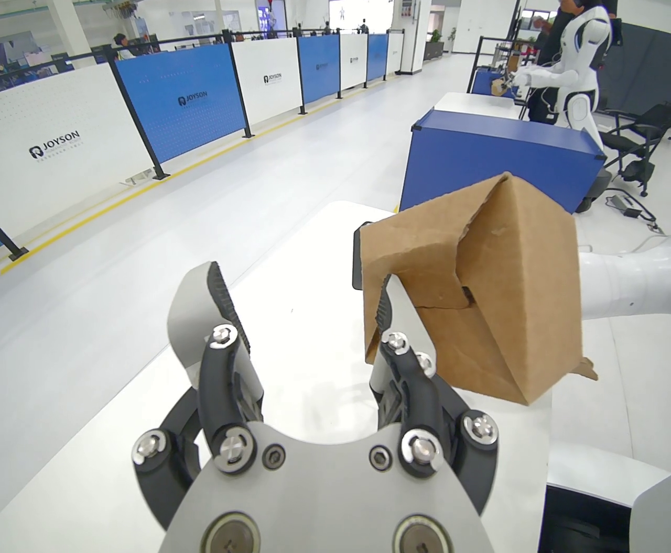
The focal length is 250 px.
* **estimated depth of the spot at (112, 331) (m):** 1.33
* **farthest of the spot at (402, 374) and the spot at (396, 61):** spot at (396, 61)
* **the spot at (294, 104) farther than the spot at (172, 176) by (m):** 1.26
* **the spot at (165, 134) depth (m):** 2.58
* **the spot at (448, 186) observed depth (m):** 1.00
